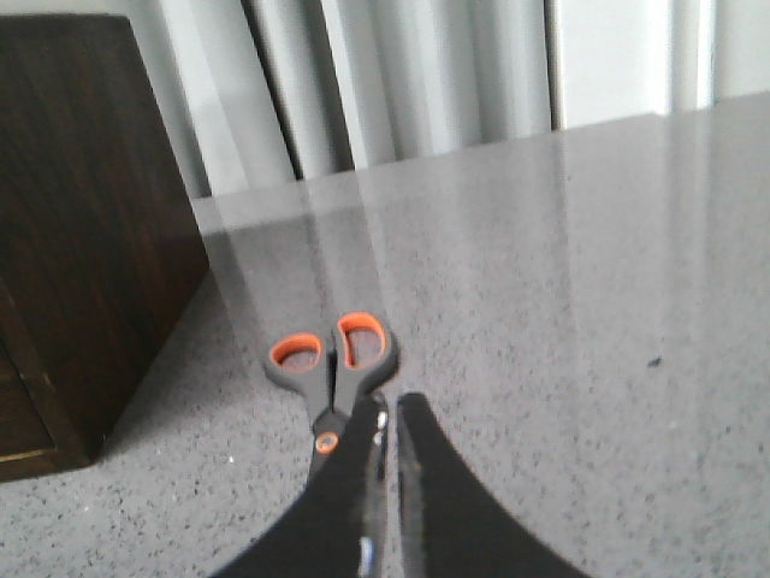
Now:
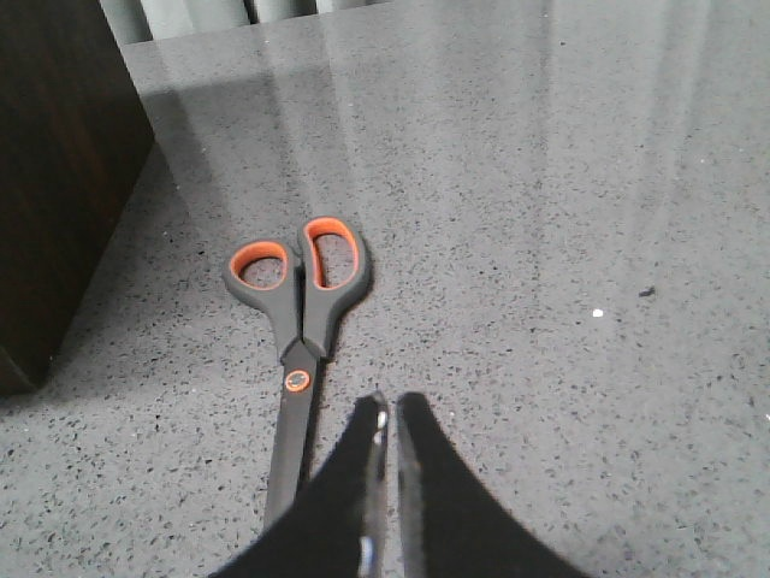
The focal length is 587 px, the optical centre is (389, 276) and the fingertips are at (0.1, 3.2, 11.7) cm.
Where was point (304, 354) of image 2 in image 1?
[334, 421]
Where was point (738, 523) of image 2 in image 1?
[753, 553]
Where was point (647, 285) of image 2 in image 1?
[655, 356]
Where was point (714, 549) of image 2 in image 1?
[731, 577]
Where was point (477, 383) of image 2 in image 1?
[496, 443]
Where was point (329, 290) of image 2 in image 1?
[358, 370]
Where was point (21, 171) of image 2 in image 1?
[100, 271]
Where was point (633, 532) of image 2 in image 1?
[650, 565]
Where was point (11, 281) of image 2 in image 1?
[82, 360]
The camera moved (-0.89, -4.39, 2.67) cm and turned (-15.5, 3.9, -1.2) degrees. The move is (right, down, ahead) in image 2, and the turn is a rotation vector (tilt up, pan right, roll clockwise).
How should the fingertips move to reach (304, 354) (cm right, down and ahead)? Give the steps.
Match in image 1: (334, 421)
Lens distortion: small
Without the rotation = (334, 421) rotated by (15.5, -3.9, 1.2) degrees = (294, 258)
Shift in y = 258 - 354 = -96 px
Pixels from centre = 258 - 276 = -18 px
Depth = (focal length * move down - pixels from centre * move ahead) / shift = (587 * (-4.39) - (-18) * 2.67) / (-96) = (-2576.93 - (-48.06)) / (-96) = -2528.87 / (-96) = 26.3 cm
Right of the camera = (x - centre x) * depth / focal length = (304 - 389) * 26.3 / 587 = -3.8 cm
Down from the camera = (y - centre y) * depth / focal length = (354 - 276) * 26.3 / 587 = 3.5 cm
From the fingertips = (right, down, depth) - fingertips = (-3.8, 3.5, 26.3) - (0.1, 3.2, 11.7) = (-3.9, 0.3, 14.6) cm
Would closing now pinch that exact spot? no
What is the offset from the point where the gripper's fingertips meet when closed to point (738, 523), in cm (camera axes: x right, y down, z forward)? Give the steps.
Match in image 1: (753, 553)
Lens distortion: small
Without the rotation = (753, 553) rotated by (15.5, -3.9, 1.2) degrees = (669, 377)
Shift in y = 377 - 523 = -146 px
Pixels from centre = 377 - 276 = 101 px
Depth = (focal length * move down - pixels from centre * move ahead) / shift = (587 * (-4.39) - 101 * 2.67) / (-146) = (-2576.93 - 269.67) / (-146) = -2846.6 / (-146) = 19.5 cm
Right of the camera = (x - centre x) * depth / focal length = (738 - 389) * 19.5 / 587 = 11.6 cm
Down from the camera = (y - centre y) * depth / focal length = (523 - 276) * 19.5 / 587 = 8.2 cm
From the fingertips = (right, down, depth) - fingertips = (11.6, 8.2, 19.5) - (0.1, 3.2, 11.7) = (11.5, 5.0, 7.8) cm
Would closing now pinch that exact spot? no
